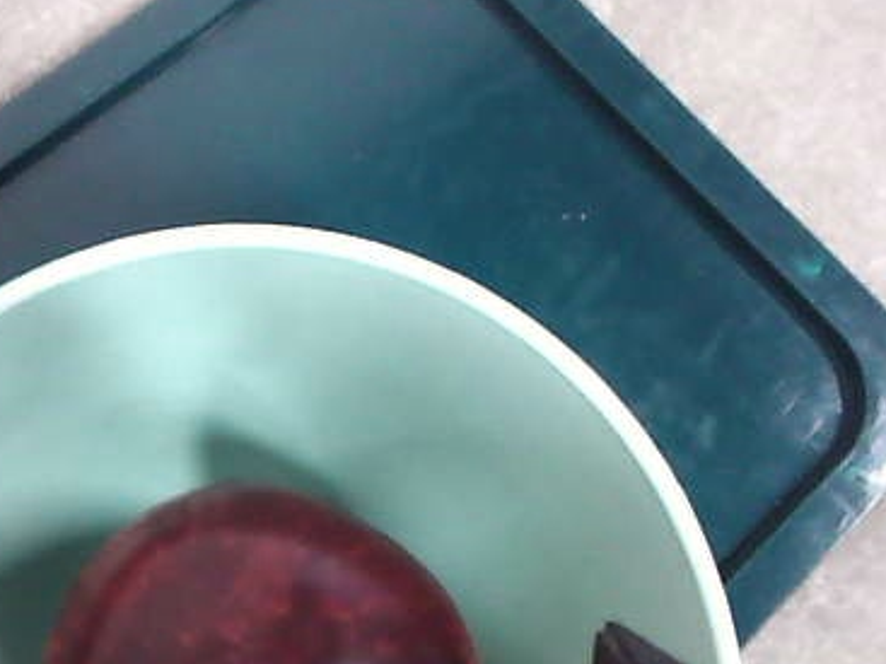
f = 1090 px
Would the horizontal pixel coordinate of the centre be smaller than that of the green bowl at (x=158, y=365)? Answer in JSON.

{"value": "no"}

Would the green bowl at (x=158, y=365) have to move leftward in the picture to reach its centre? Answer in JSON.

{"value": "no"}

